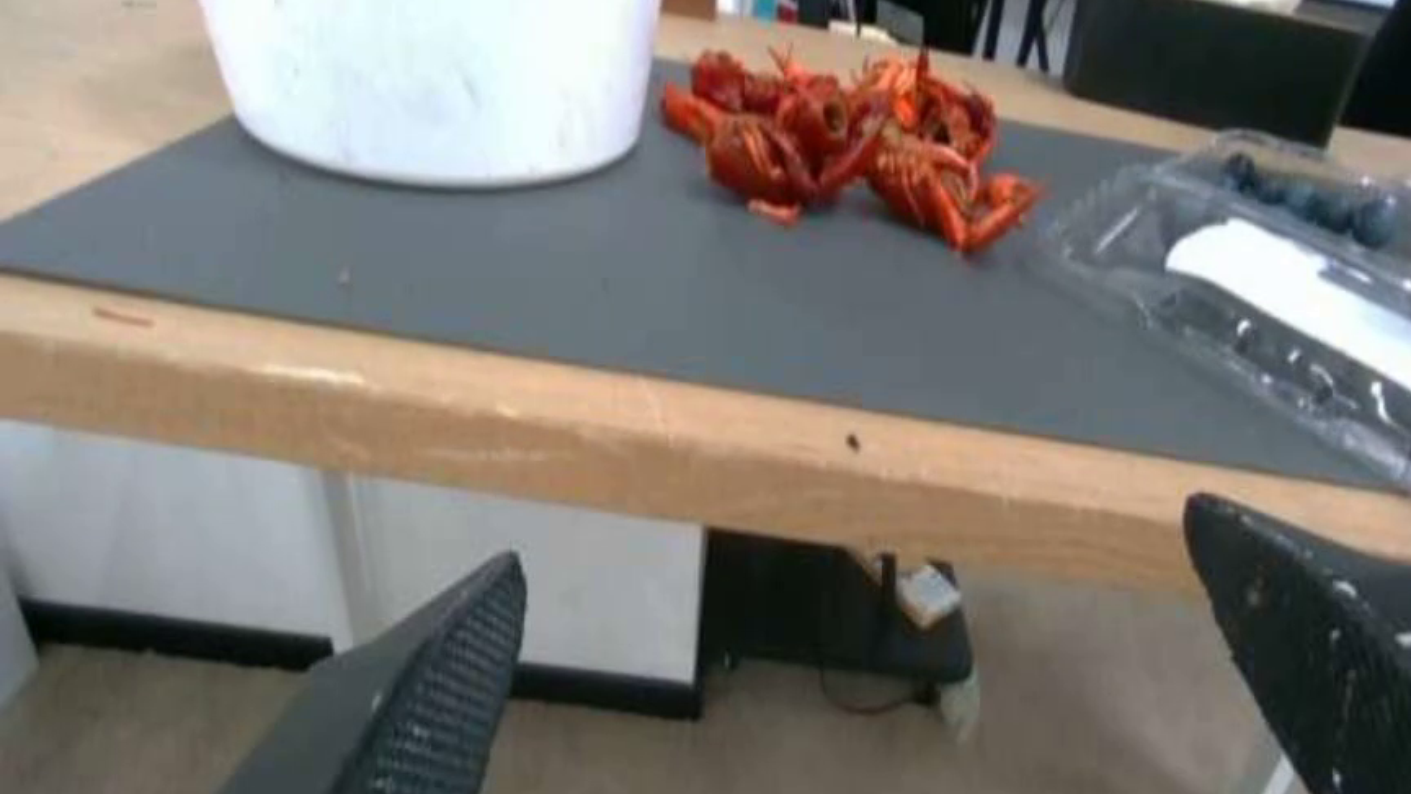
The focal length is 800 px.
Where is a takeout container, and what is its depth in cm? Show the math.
Pixel: (410, 35)
Opposite edges: (211, 35), (654, 35)
Size in pixels = 654 − 211 = 443 px
Physical size ≈ 17.9 cm
Depth = focal length × physical size ÷ size in pixels = 800 × 17.9 ÷ 443 = 32.3 cm
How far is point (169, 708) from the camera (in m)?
1.095
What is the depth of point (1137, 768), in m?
1.240
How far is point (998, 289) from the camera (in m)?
0.333
